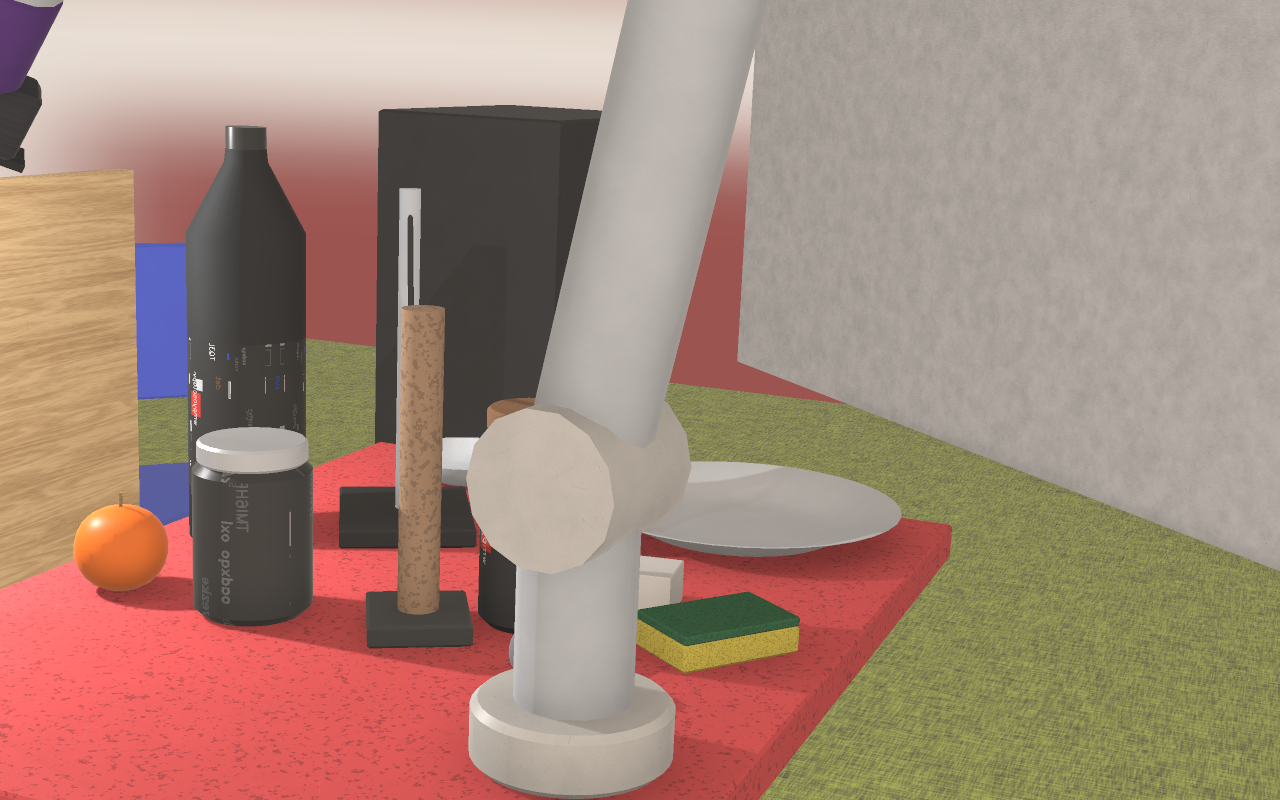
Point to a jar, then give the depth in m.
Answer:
[252, 526], 1.074 m

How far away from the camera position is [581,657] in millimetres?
870

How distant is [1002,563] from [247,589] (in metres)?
3.287

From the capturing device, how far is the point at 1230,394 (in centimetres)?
430.6

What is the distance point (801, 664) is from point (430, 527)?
254 millimetres

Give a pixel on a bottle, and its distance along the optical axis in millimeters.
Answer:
[245, 300], 1219 millimeters

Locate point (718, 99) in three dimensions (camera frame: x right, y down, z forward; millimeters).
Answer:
(38, -144, 799)

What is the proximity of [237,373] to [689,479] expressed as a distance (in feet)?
1.378

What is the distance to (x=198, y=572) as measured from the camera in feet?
3.588

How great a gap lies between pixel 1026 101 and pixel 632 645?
4369 mm

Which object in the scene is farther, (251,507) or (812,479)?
(812,479)

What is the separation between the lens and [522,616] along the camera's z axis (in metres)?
0.882

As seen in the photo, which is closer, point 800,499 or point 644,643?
point 644,643

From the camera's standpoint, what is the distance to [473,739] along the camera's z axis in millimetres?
891

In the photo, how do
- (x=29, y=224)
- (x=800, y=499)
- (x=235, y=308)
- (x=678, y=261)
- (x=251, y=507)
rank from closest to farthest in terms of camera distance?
(x=678, y=261) < (x=251, y=507) < (x=235, y=308) < (x=800, y=499) < (x=29, y=224)

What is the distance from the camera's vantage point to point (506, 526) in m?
0.854

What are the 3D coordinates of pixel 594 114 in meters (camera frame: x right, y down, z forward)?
(-0.080, -0.500, 2.928)

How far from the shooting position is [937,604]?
381.4 centimetres

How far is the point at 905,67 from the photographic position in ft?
18.146
